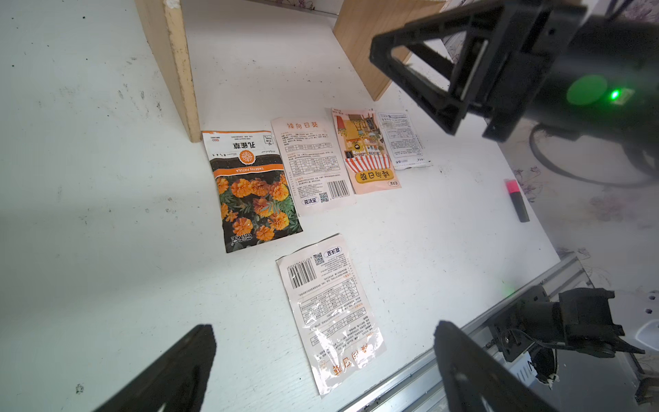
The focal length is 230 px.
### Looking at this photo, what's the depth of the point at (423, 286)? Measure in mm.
Looks like 407 millimetres.

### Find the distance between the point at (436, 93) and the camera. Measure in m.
Depth: 0.146 metres.

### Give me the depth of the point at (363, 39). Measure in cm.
Roughly 49.4 centimetres from the viewpoint.

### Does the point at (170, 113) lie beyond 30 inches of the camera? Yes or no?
No.

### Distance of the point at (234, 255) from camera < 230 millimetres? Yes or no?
No.

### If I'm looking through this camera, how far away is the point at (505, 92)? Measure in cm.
Around 12.2 centimetres.

